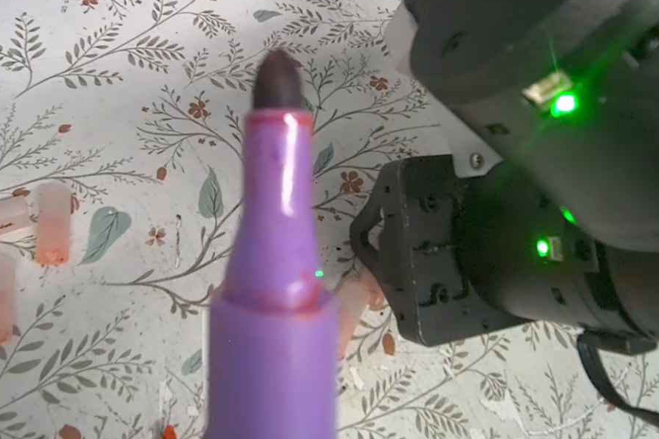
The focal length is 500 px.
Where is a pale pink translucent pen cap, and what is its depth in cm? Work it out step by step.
Position in the image: (55, 196)
Opposite edges: (53, 182), (53, 266)
Size in the image = 266 − 182 = 84 px
Actual size ≈ 4.1 cm
Depth = focal length × actual size / size in the image = 500 × 4.1 / 84 = 24.4 cm
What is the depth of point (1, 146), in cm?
27.3
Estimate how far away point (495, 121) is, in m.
0.098
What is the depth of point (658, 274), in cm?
12.7
